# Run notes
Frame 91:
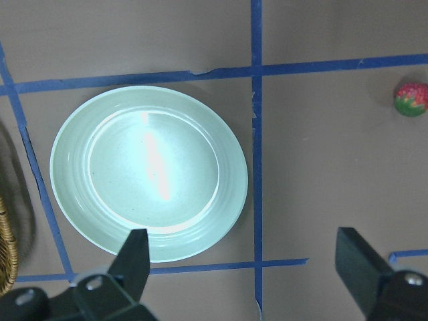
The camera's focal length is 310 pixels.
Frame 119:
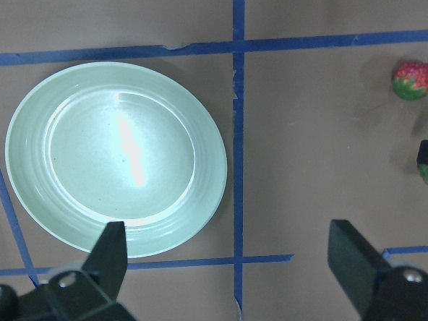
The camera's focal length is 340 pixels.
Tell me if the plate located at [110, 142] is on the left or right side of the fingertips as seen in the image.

left

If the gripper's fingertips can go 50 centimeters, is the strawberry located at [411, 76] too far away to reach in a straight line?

no

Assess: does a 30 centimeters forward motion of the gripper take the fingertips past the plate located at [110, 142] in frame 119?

yes

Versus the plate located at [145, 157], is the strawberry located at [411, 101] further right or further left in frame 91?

right

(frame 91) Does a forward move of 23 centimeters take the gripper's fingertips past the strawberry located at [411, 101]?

yes

